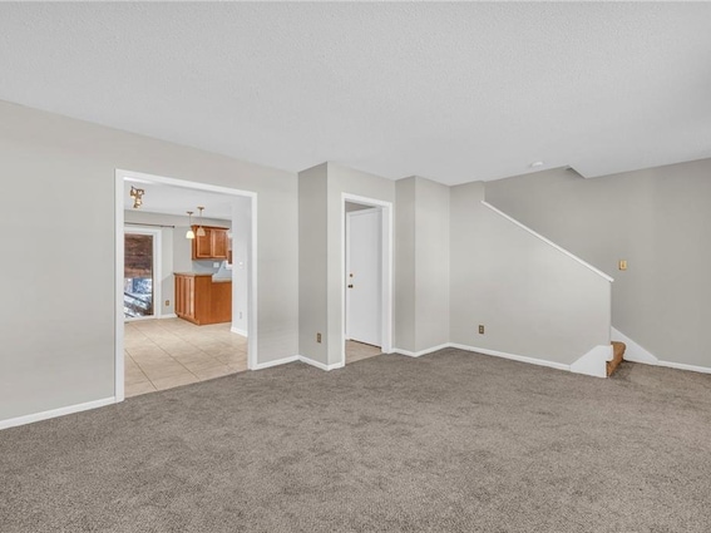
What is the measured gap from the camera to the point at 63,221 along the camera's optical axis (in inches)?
103

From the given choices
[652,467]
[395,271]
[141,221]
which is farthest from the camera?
[141,221]

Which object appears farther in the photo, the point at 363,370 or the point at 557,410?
the point at 363,370

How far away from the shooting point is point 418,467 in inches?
79.1

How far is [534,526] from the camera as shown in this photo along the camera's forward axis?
1.56 meters

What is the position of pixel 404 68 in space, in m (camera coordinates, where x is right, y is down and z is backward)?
(0.29, -1.18, -2.04)

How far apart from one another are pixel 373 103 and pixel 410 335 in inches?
118

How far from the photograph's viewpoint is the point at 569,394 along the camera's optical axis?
319cm

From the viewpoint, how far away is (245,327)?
227 inches

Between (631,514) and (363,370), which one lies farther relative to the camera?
(363,370)

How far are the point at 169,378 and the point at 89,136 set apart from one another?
2.39 meters

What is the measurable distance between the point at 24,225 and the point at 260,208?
198 centimetres

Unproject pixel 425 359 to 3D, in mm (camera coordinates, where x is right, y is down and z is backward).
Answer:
(880, 1171, -4344)

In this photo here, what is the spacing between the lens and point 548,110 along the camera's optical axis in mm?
2626

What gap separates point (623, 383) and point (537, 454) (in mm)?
2059

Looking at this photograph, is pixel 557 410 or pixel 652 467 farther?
pixel 557 410

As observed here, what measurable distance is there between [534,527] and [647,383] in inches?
113

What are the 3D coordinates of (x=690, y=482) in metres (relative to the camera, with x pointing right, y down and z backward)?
(1.82, 1.17, -1.90)

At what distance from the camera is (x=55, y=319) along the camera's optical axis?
2.59 metres

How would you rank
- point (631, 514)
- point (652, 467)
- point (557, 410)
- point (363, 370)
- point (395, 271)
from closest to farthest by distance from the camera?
point (631, 514) < point (652, 467) < point (557, 410) < point (363, 370) < point (395, 271)

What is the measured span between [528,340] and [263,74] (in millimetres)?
4048

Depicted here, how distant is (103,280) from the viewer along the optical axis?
9.21 ft

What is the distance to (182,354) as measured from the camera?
4.53 meters
